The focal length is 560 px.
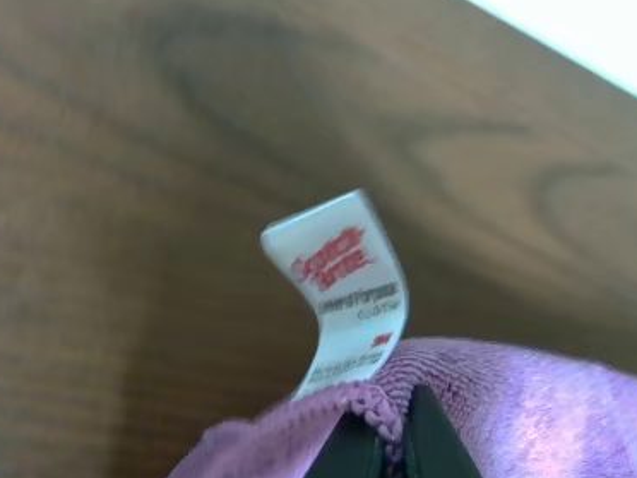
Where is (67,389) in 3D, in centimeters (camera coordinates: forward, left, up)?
(18.0, 7.5, -4.5)

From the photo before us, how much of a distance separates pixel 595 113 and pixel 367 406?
319 millimetres

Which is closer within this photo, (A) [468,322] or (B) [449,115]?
(A) [468,322]

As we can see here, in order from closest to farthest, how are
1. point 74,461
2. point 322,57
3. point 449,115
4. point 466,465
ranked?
point 466,465 < point 74,461 < point 322,57 < point 449,115

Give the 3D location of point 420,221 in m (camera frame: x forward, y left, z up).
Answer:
(0.252, -0.047, 0.008)

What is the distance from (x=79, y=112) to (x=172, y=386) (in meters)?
0.10

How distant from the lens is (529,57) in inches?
12.41

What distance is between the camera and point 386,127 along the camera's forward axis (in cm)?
25.5

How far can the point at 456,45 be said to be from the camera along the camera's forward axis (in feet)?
0.94

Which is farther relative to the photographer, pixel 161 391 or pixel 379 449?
pixel 161 391

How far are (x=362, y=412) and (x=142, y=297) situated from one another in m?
0.13

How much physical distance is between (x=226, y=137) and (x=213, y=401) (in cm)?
9.7

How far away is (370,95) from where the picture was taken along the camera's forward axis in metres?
0.26

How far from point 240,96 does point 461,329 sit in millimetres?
140

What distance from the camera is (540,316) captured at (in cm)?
27.4

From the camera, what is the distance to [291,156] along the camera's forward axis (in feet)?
0.76

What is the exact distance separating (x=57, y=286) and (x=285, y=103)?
0.359 feet

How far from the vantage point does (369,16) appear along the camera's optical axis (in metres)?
0.27

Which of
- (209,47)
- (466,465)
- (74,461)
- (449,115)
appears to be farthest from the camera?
(449,115)

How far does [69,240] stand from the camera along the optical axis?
0.19 metres

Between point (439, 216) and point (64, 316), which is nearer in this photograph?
point (64, 316)

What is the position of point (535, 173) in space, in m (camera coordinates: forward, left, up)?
(0.295, -0.120, 0.036)

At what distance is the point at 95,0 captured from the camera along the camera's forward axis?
20.8 centimetres
